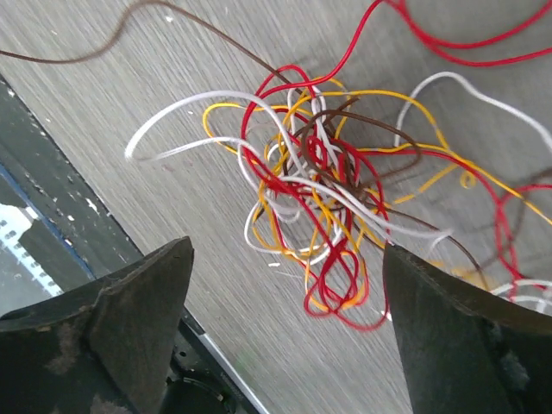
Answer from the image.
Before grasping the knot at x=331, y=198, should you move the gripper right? yes
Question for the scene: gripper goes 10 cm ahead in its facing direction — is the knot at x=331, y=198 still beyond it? no
